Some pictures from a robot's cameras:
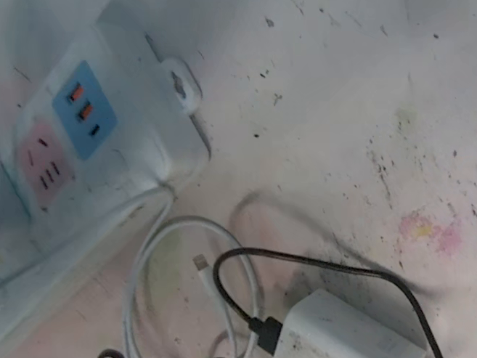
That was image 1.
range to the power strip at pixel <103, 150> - 264 millimeters
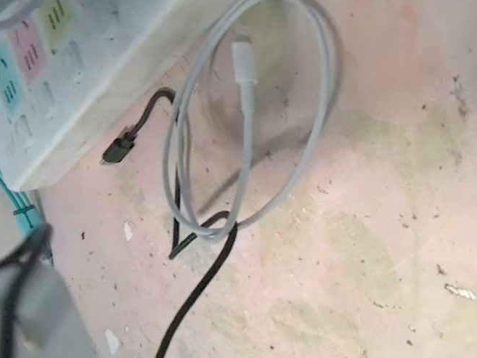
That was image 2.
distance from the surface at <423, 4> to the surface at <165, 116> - 164 millimeters
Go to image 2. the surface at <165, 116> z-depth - 280 millimeters
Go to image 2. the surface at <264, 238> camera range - 236 millimeters
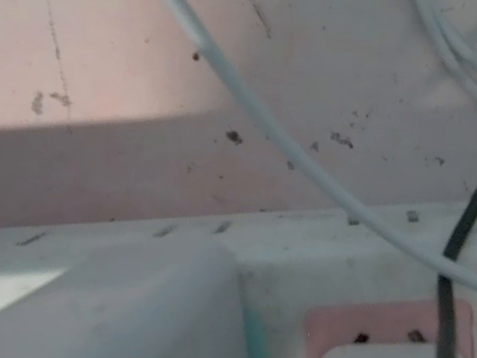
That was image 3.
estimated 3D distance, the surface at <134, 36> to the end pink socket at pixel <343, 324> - 74 millimeters
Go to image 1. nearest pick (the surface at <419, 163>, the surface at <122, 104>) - The surface at <419, 163>
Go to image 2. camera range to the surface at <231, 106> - 235 millimeters
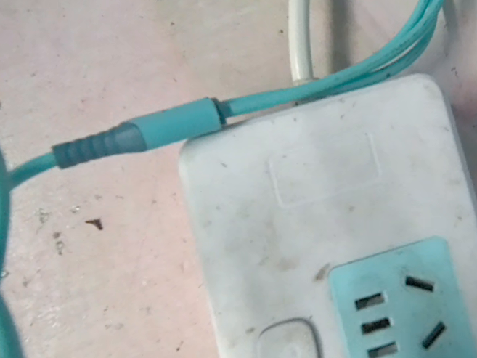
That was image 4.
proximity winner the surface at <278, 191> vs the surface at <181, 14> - The surface at <278, 191>
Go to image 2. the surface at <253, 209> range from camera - 239 millimeters
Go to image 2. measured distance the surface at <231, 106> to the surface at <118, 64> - 51 millimeters
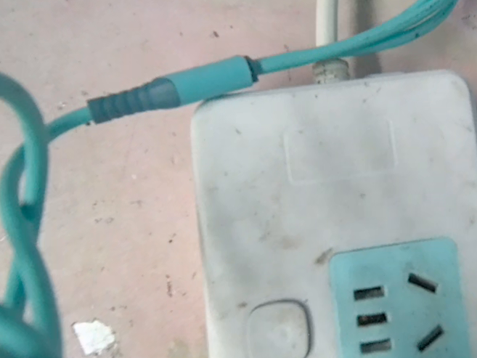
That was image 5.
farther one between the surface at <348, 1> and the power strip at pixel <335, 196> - The surface at <348, 1>
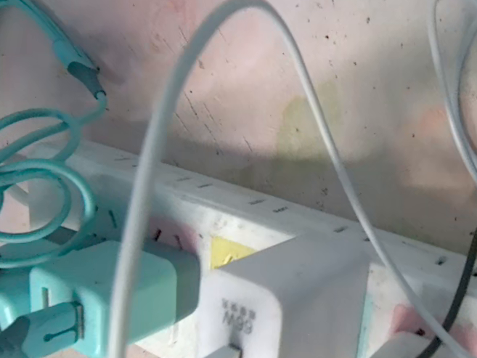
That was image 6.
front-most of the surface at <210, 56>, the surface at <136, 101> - The surface at <210, 56>
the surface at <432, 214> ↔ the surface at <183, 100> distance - 136 millimeters
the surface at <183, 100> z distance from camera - 258 millimeters
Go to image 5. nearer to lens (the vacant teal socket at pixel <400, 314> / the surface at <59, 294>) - The vacant teal socket at pixel <400, 314>
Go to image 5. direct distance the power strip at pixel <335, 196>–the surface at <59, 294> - 95 millimeters
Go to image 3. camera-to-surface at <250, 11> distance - 111 millimeters
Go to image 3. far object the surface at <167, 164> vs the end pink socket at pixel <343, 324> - The surface at <167, 164>
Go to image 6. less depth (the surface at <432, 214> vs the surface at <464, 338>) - The surface at <464, 338>
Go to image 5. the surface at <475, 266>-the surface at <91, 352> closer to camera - The surface at <475, 266>
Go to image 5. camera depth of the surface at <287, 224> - 126 millimeters
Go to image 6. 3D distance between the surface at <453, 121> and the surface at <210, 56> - 122 millimeters
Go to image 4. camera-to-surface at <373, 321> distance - 125 millimeters
